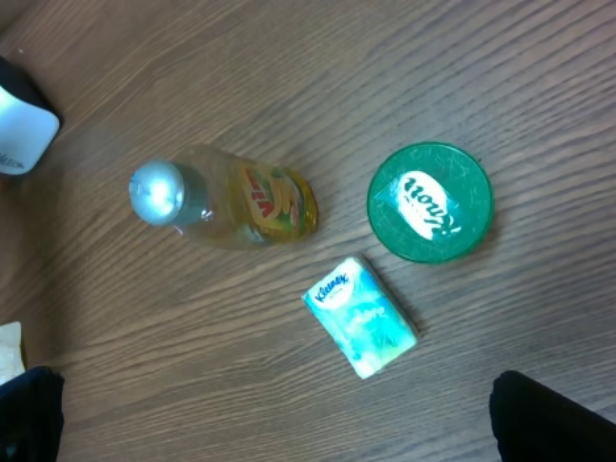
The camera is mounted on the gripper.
Q1. Does the end effector need a leftward or rightward shift to align with the bottle?
A1. Left

Q2. Does the end effector need a leftward or rightward shift to align with the packet near (x=353, y=307)?
A2. Right

Q3. Does the end effector need a leftward or rightward shift to align with the lid near (x=429, y=195)?
A3. Right

Q4. Does the end effector need a leftward or rightward shift to align with the shiny silver cap?
A4. Left

Q5. Estimate how much forward motion is left before the fingertips come level with the lid near (x=429, y=195). Round it.
A5. 14 centimetres

